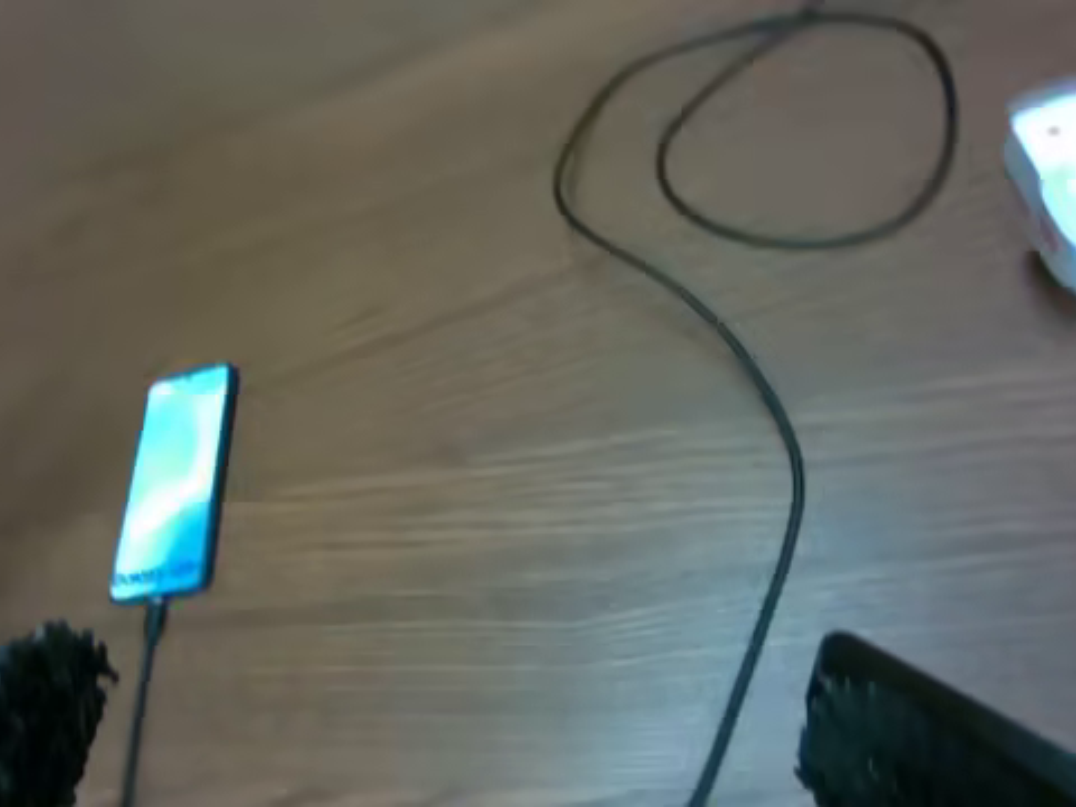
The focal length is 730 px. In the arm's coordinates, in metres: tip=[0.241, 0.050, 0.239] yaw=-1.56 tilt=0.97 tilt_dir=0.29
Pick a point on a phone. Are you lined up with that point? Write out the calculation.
Phone: at (184, 440)
Spot straight below the gripper: (683, 745)
Error right in the image ≈ -0.301 m
Error up in the image ≈ 0.187 m
Image right, in the arm's axes = (cos(yaw), sin(yaw)) = (cos(-1.56), sin(-1.56)) = (0.011, -1.000)
Image up, in the arm's axes = (-sin(yaw), cos(yaw)) = (1.000, 0.011)
Move = error right × image right + error up × image up = -0.301 × (0.011, -1.000) + 0.187 × (1.000, 0.011) = (0.184, 0.303) m
New position = tip + move = (0.241, 0.050) + (0.184, 0.303) = (0.425, 0.353) m
Length of the move = √(0.184² + 0.303²) = 0.354 m
Lined up (within 0.02 m)? 0.354 ≥ 0.02, so no
